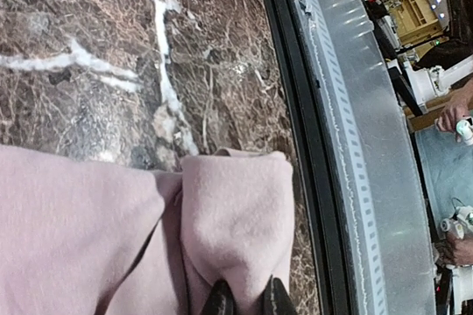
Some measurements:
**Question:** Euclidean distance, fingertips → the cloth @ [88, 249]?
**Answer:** It's 0.054m.

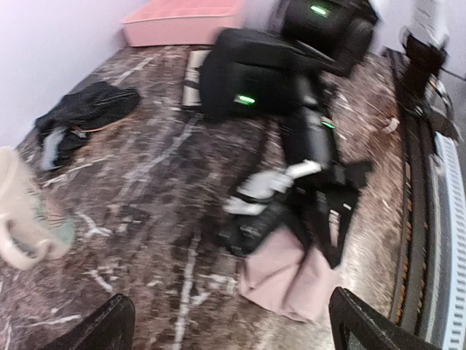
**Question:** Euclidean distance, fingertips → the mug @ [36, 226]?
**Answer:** It's 0.240m.

